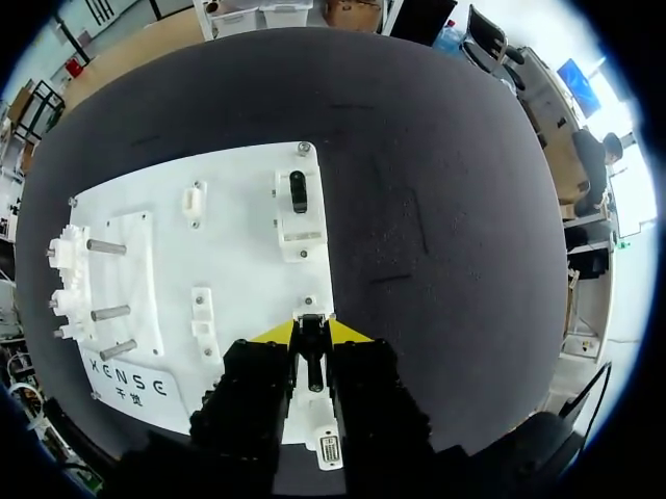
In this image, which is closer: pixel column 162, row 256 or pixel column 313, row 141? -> pixel column 162, row 256
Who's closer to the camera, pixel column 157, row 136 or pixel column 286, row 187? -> pixel column 286, row 187
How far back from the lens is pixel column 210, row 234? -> around 0.145 m
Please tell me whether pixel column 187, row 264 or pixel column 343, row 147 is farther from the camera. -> pixel column 343, row 147
